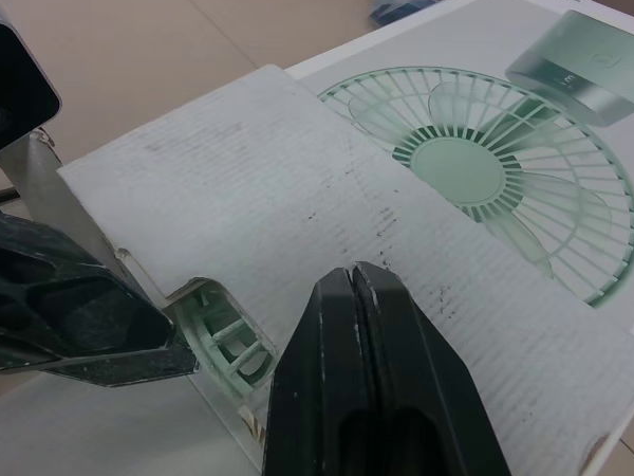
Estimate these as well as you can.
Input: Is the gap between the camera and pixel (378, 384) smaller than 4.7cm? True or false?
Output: false
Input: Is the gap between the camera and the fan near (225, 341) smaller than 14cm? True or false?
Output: true
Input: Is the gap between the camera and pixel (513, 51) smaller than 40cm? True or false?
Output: true
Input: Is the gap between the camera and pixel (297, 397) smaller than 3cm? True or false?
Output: false
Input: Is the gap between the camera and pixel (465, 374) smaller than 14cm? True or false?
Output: true
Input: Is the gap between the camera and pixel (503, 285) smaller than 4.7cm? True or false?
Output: false
